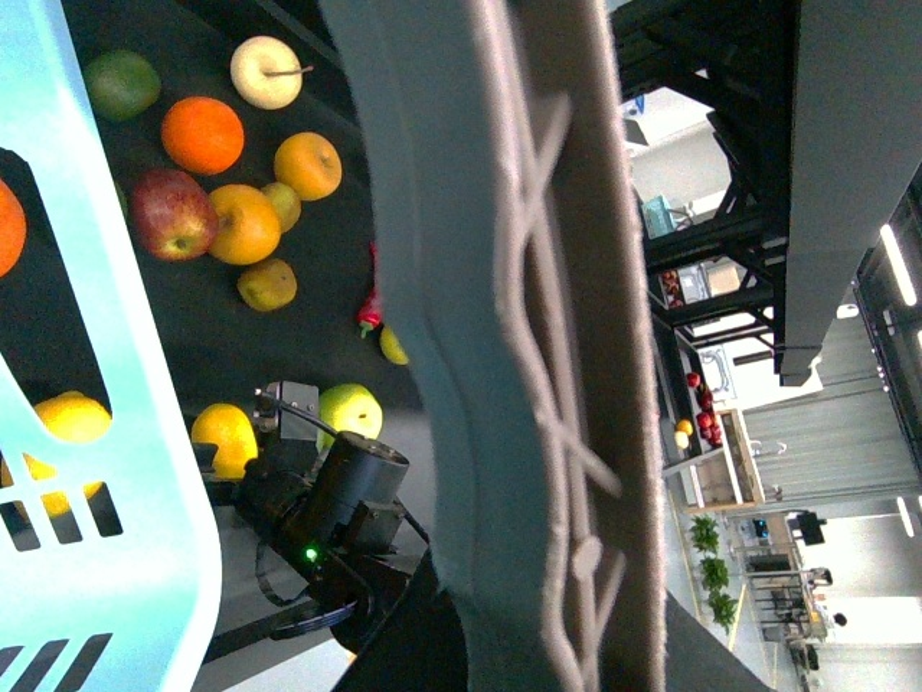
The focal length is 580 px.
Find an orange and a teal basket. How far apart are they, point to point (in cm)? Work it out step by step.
Orange: at (199, 130), depth ≈ 55.7 cm
Teal basket: at (110, 601), depth ≈ 20.7 cm
Gap across the image ≈ 33.2 cm
Depth gap = 55.7 - 20.7 = 35.0 cm
Total distance = √(gap across the image² + depth gap²) = √(33.2² + 35.0²) = 48.2 cm
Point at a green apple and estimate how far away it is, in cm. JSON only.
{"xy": [350, 407], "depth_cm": 64.1}
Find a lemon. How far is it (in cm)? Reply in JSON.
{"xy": [222, 426], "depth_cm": 50.2}
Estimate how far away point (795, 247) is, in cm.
71.0
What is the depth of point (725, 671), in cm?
6.3
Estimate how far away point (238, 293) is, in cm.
62.1
